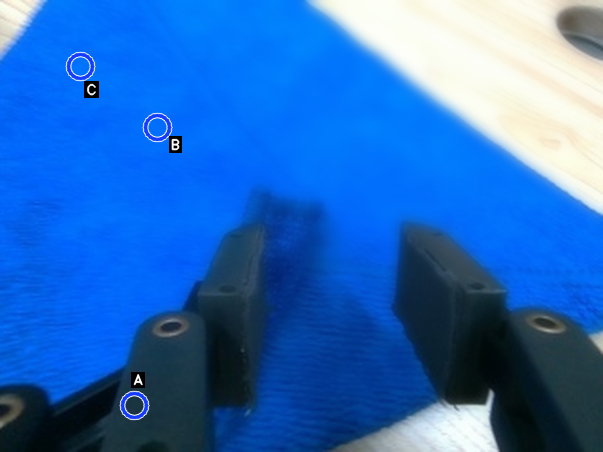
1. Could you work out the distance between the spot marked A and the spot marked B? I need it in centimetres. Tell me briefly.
~12.4 cm
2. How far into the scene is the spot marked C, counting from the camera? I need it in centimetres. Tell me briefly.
Roughly 16.6 cm from the viewpoint.
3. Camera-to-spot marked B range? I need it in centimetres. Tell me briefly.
Estimated at 15.4 cm.
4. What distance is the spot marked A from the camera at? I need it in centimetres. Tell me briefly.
It's 5.0 cm away.
